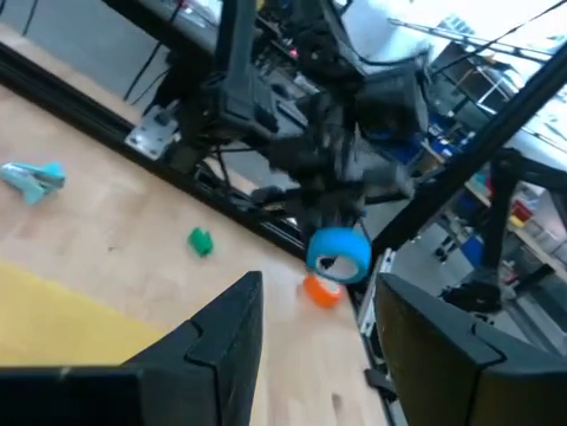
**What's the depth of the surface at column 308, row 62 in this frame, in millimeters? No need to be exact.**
432 millimeters

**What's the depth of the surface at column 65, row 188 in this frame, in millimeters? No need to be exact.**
418 millimeters

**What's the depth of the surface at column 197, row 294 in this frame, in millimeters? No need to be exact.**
430 millimeters

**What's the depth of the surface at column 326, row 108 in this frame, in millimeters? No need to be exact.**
418 millimeters

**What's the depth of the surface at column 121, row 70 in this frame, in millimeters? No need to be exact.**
2889 millimeters

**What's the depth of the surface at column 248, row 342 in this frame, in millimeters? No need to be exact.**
81 millimeters

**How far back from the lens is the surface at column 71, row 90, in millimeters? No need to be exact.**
543 millimeters

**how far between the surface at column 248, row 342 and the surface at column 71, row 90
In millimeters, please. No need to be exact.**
585 millimeters

